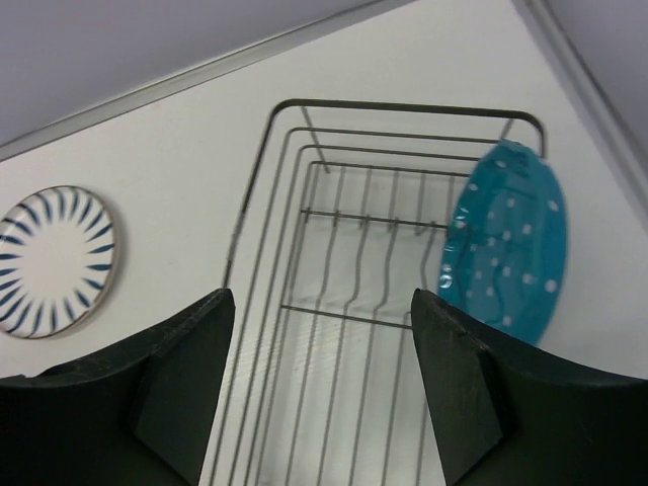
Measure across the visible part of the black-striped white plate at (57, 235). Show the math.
Real size ≈ 19.7 cm
Edge pixels: (58, 186), (58, 331)
Size in the image = 331 - 186 = 145 px
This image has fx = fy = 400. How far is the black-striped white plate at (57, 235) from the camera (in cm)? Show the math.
Distance = focal length * real size / size in the image = 400 * 19.7 / 145 = 54.3 cm
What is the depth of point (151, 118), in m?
0.558
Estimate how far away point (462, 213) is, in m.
0.365
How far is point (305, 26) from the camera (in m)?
0.564
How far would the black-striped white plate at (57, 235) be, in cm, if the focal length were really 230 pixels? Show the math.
Distance = focal length * real size / size in the image = 230 * 19.7 / 145 = 31.2 cm
